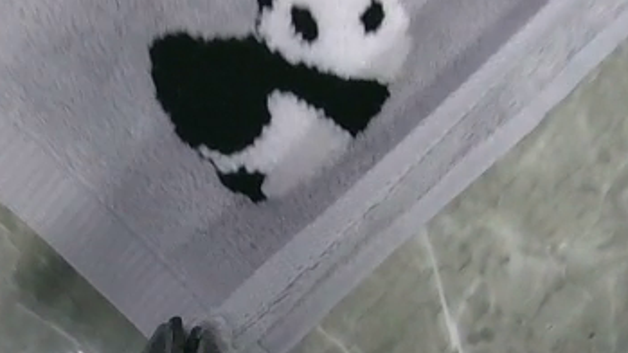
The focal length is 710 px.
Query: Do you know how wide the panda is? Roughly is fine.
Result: approximately 43 mm
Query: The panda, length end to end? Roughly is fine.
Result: approximately 69 mm
